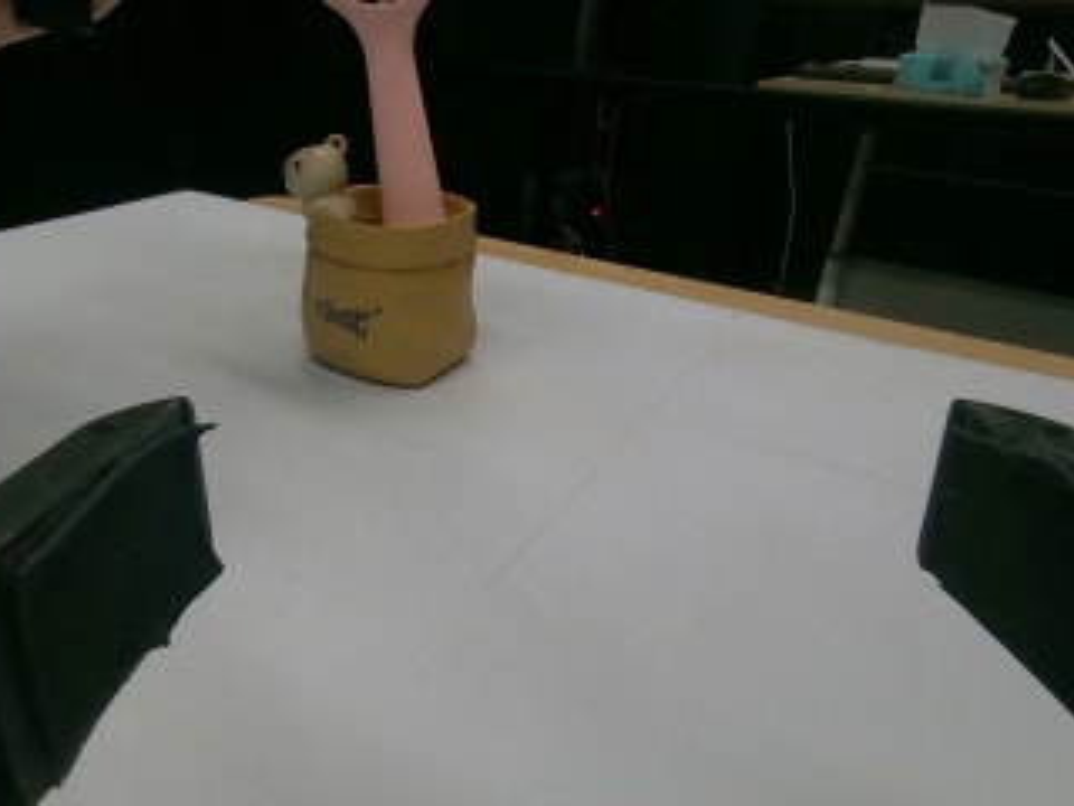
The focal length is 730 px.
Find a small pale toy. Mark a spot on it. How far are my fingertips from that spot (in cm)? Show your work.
Where the fingertips would meet: pixel (559, 445), depth ≈ 11.2 cm
Small pale toy: pixel (317, 176), depth ≈ 31.0 cm
Ahead = object depth - fingertip depth = 31.0 - 11.2 = 19.8 cm
Right of the fingertips ≈ -8.7 cm
Down from the fingertips ≈ -10.3 cm
Straight-line distance = sqrt(ahead^2 + right^2 + down^2) = sqrt(19.8^2 + (-8.7)^2 + (-10.3)^2) = 24.0 cm
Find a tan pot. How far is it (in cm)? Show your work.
Location: (387, 287)
Edge pixels: (303, 285), (471, 285)
Size in the image = 471 - 303 = 168 px
Physical size ≈ 7.7 cm
Depth = focal length * physical size / size in the image = 730 * 7.7 / 168 = 33.5 cm
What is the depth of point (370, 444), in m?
0.296
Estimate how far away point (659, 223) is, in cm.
178.7
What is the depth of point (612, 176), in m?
1.991
